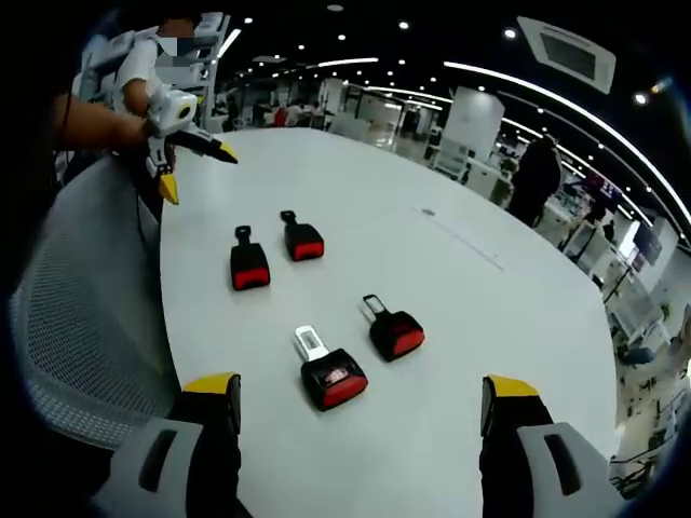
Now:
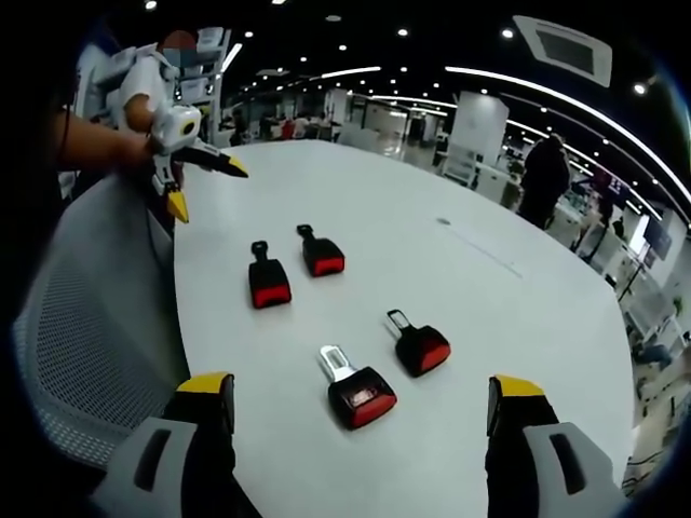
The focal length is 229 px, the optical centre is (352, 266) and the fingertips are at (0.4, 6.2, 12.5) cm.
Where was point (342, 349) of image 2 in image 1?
[317, 330]
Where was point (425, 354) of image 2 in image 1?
[399, 339]
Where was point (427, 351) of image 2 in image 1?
[400, 336]
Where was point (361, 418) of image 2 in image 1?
[332, 398]
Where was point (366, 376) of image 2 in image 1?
[338, 357]
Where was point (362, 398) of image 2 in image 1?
[333, 379]
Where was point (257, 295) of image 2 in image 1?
[237, 277]
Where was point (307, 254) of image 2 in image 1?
[288, 239]
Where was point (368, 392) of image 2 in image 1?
[339, 373]
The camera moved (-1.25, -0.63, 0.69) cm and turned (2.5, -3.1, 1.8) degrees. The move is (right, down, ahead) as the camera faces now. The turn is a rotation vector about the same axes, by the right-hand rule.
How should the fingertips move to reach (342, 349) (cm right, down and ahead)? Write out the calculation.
Match in image 1: (317, 330)
Lens distortion: small
Corrected for the turn = (317, 330) rotated by (-2.5, 3.1, -1.8) degrees = (331, 341)
Shift in x = 331 − 342 = -11 px
Pixels from centre = 331 − 352 = -21 px
Depth = (focal length × move right − pixels from centre × move ahead) ÷ shift = (229 × (-1.25) − (-21) × 0.69) ÷ (-11) = (-286.25 − (-14.49)) ÷ (-11) = -271.76 ÷ (-11) = 24.7 cm
Right of the camera ≈ -1.1 cm
Down from the camera ≈ 9.3 cm
Offset = (right, down, depth) − fingertips = (-1.1, 9.3, 24.7) − (0.4, 6.2, 12.5) = (-1.5, 3.1, 12.2) cm
Between the fingers? no
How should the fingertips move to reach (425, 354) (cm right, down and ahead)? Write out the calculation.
Match in image 1: (399, 339)
Lens distortion: too large to triangulate
Estimated depth ≈ 21.7 cm
Right of the camera ≈ 7.6 cm
Down from the camera ≈ 9.1 cm
Offset = (right, down, depth) − fingertips = (7.6, 9.1, 21.7) − (0.4, 6.2, 12.5) = (7.2, 2.9, 9.2) cm
Between the fingers? no
